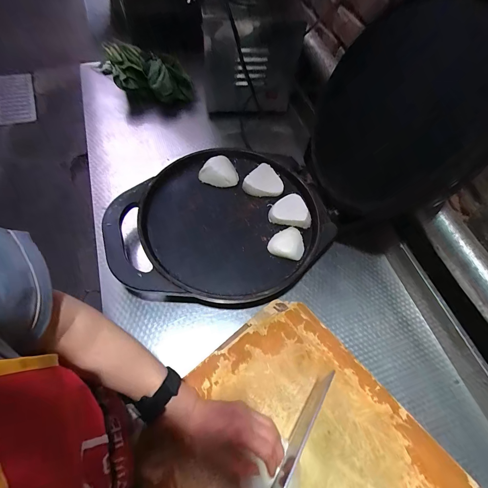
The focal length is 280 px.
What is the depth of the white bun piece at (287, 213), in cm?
59.1
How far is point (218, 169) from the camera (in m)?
0.610
